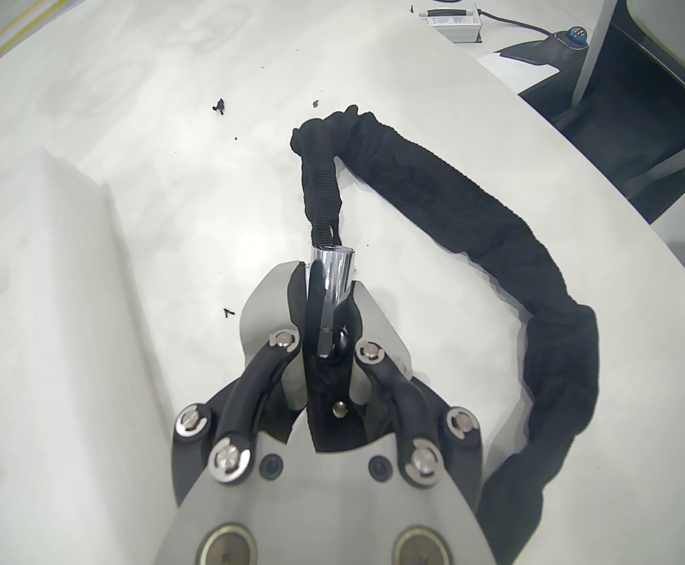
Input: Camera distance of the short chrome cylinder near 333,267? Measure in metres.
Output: Roughly 0.110 metres from the viewpoint.
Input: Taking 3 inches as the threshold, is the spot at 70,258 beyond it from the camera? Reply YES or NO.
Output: YES
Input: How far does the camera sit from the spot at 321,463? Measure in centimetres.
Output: That's 5.9 centimetres.
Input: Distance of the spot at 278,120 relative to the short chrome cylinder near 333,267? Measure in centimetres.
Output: About 14.1 centimetres.
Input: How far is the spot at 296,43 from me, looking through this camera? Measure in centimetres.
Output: That's 20.4 centimetres.
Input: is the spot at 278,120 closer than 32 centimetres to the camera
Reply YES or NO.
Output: YES
